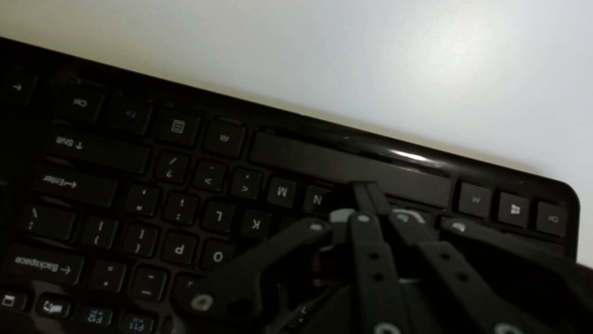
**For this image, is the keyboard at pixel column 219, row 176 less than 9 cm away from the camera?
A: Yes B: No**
B

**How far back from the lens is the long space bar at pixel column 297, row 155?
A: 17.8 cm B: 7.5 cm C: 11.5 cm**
A

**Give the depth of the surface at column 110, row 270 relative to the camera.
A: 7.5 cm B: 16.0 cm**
B

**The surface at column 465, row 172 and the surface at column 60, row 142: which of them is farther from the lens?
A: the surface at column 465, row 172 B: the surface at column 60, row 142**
A

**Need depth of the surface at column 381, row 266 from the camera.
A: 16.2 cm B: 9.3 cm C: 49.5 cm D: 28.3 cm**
B

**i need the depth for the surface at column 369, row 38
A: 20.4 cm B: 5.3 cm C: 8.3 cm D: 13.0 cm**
A

